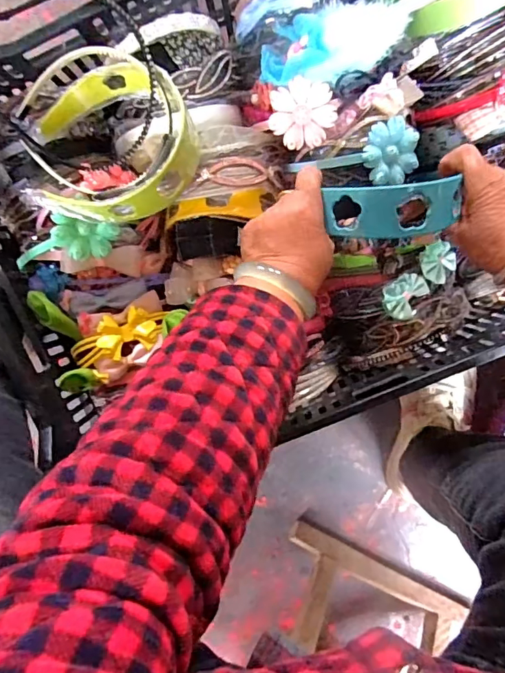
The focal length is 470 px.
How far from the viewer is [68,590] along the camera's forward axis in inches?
7.44

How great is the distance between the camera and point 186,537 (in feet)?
0.748

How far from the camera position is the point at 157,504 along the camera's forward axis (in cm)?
22.8

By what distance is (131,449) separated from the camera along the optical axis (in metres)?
0.243

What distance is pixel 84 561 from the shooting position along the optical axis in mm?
196

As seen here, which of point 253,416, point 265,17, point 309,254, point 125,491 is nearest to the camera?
point 125,491

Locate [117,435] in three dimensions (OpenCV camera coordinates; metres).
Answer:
(-0.071, 0.052, 0.249)

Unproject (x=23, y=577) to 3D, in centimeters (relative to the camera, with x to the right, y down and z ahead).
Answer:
(-9.3, 9.8, 19.2)

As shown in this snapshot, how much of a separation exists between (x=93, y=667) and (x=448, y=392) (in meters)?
0.491

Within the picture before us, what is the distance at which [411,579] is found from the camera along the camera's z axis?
65.3 cm

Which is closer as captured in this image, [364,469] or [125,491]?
[125,491]

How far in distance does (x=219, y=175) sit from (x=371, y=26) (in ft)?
0.581

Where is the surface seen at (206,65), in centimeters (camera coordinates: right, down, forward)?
(-4.3, -24.9, 43.6)

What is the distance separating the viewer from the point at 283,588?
27.56 inches

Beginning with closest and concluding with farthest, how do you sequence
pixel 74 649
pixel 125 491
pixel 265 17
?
pixel 74 649 → pixel 125 491 → pixel 265 17

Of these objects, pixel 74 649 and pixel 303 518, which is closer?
pixel 74 649

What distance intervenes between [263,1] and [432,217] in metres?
0.242

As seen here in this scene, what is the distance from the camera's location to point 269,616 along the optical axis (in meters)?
0.701

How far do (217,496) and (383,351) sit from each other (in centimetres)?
26.6

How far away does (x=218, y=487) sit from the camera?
257 millimetres

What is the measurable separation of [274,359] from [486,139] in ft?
0.968

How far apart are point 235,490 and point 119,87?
37.2 cm

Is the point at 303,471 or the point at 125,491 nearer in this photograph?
the point at 125,491
